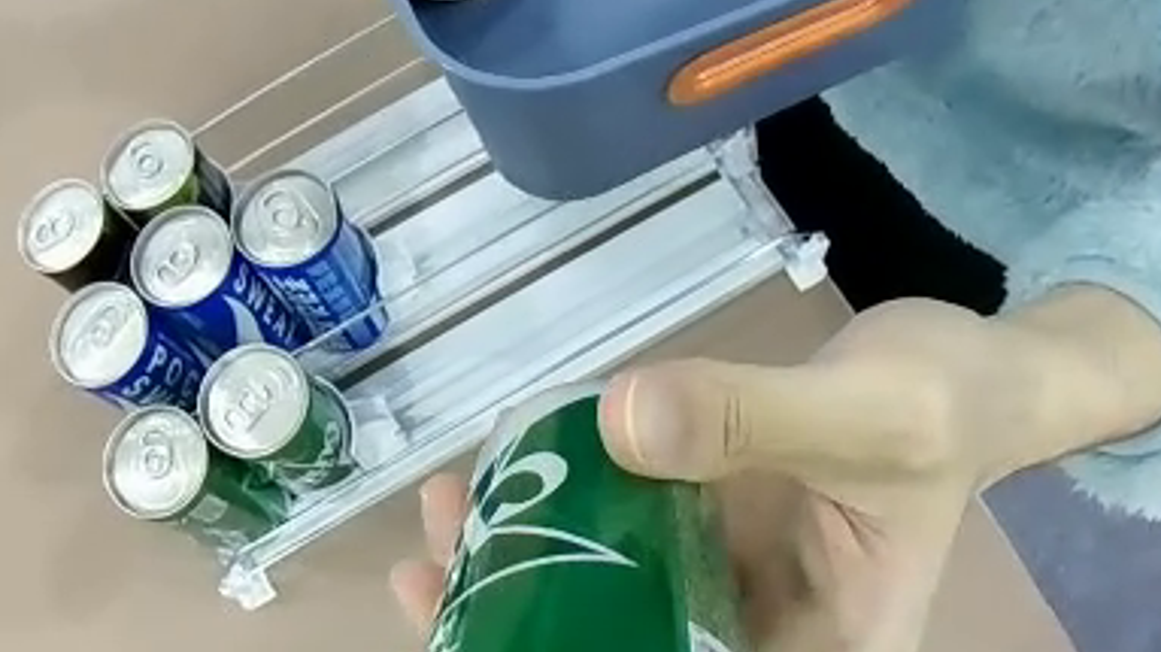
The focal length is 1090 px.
Which of the blue can seen at x=310, y=253 or the green can seen at x=271, y=413 leaves more empty space between itself and the top of the image?
Answer: the green can
Would shoving the green can seen at x=271, y=413 leftward bring it closer to the middle of the picture?
Answer: no
